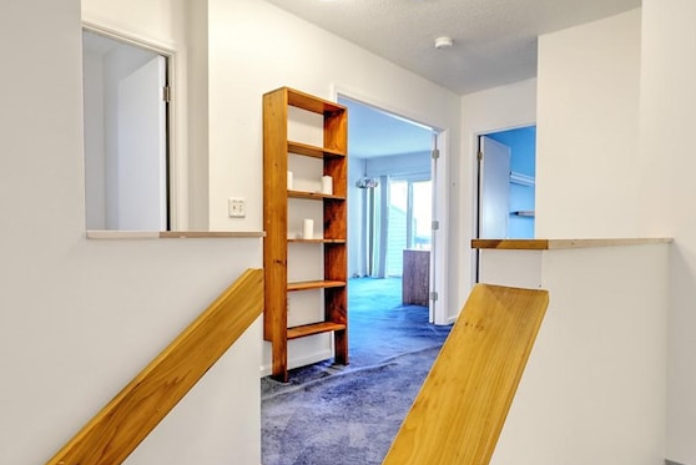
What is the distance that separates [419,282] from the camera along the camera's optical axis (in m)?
5.61

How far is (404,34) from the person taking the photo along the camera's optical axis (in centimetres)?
308

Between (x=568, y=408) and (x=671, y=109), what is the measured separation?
128cm

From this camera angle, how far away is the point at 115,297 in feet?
3.66

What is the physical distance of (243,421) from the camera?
144 centimetres

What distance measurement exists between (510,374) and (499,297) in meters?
0.17

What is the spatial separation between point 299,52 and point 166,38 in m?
0.82

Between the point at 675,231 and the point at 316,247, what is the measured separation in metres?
2.08

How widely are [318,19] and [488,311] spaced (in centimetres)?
263

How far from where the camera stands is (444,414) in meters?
0.74

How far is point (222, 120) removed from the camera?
2.50 meters

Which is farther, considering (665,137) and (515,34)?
(515,34)

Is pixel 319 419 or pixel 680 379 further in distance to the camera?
pixel 319 419

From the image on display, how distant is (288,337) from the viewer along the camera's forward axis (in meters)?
2.59

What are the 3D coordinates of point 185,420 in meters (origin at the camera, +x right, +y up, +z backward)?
(-0.47, -0.55, -1.28)

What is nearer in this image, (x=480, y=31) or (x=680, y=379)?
(x=680, y=379)

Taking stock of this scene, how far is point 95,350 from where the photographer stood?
1.09m

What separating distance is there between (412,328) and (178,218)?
2459mm

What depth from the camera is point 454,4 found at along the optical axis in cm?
266

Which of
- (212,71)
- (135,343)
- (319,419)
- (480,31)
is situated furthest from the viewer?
(480,31)

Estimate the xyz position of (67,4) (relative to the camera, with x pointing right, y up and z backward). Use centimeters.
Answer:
(-65, 53, -106)

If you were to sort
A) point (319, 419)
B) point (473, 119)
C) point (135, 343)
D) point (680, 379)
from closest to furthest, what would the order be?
point (135, 343), point (680, 379), point (319, 419), point (473, 119)

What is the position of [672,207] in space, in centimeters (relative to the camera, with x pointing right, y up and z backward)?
(121, 9, -157)
